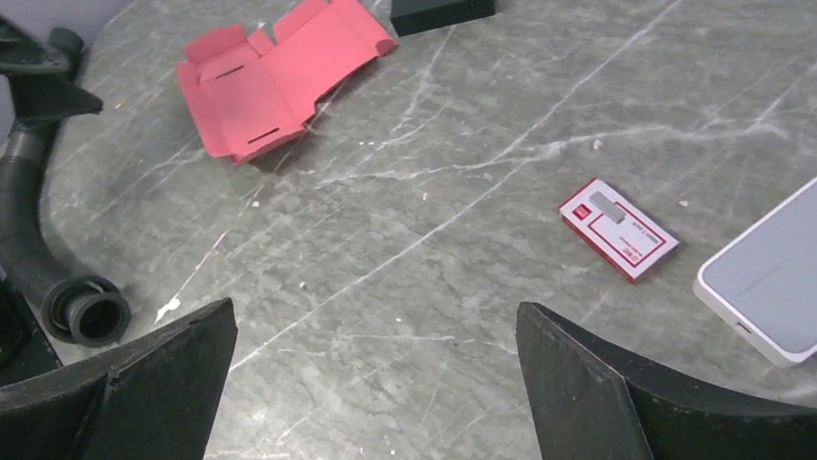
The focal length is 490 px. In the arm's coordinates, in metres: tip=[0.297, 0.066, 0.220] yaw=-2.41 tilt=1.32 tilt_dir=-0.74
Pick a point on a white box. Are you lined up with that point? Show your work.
White box: at (777, 283)
Going straight down, the gripper lands at: (502, 405)
Offset right in the image ≈ 0.167 m
Offset up in the image ≈ 0.056 m
Image right, in the arm's axes = (cos(yaw), sin(yaw)) = (cos(-2.41), sin(-2.41)) = (-0.744, -0.668)
Image up, in the arm's axes = (-sin(yaw), cos(yaw)) = (0.668, -0.744)
Move = offset right * image right + offset up * image up = 0.167 * (-0.744, -0.668) + 0.056 * (0.668, -0.744) = (-0.087, -0.153) m
Target = tip + move = (0.297, 0.066) + (-0.087, -0.153) = (0.210, -0.087) m
Length of the move = sqrt((-0.087)^2 + (-0.153)^2) = 0.176 m
Lined up (within 0.02 m)? 0.176 >= 0.02, so no
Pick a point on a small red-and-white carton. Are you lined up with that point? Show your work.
Small red-and-white carton: at (608, 222)
Going straight down, the gripper lands at: (502, 405)
Offset right in the image ≈ 0.087 m
Offset up in the image ≈ 0.114 m
Image right, in the arm's axes = (cos(yaw), sin(yaw)) = (cos(-2.41), sin(-2.41)) = (-0.744, -0.668)
Image up, in the arm's axes = (-sin(yaw), cos(yaw)) = (0.668, -0.744)
Move = offset right * image right + offset up * image up = 0.087 * (-0.744, -0.668) + 0.114 * (0.668, -0.744) = (0.011, -0.143) m
Target = tip + move = (0.297, 0.066) + (0.011, -0.143) = (0.308, -0.077) m
Length of the move = sqrt(0.011^2 + (-0.143)^2) = 0.143 m
Lined up (within 0.02 m)? 0.143 >= 0.02, so no
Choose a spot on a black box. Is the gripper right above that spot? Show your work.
Black box: at (423, 8)
Going straight down, the gripper lands at: (502, 405)
Offset right in the image ≈ -0.037 m
Offset up in the image ≈ 0.363 m
Image right, in the arm's axes = (cos(yaw), sin(yaw)) = (cos(-2.41), sin(-2.41)) = (-0.744, -0.668)
Image up, in the arm's axes = (-sin(yaw), cos(yaw)) = (0.668, -0.744)
Move = offset right * image right + offset up * image up = -0.037 * (-0.744, -0.668) + 0.363 * (0.668, -0.744) = (0.270, -0.245) m
Target = tip + move = (0.297, 0.066) + (0.270, -0.245) = (0.567, -0.179) m
Length of the move = sqrt(0.270^2 + (-0.245)^2) = 0.365 m
Lined up (within 0.02 m)? 0.365 >= 0.02, so no
